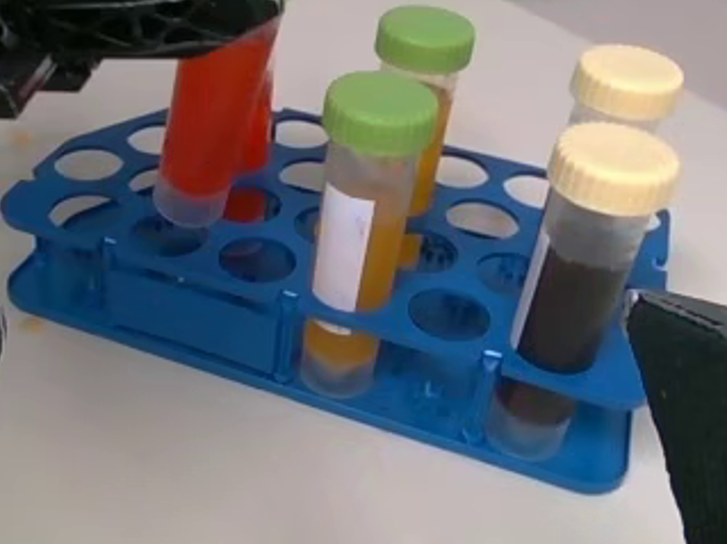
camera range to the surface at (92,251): 320 millimetres
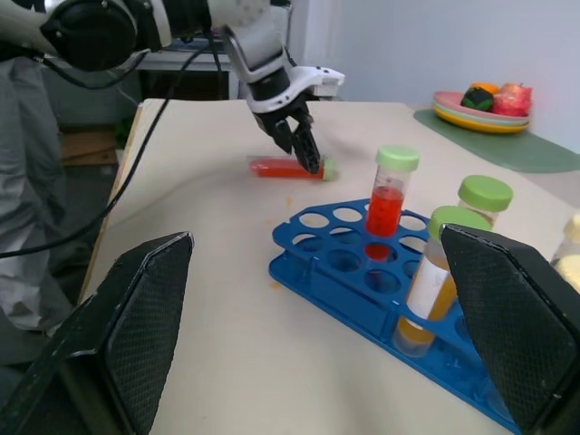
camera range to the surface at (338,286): 280 millimetres
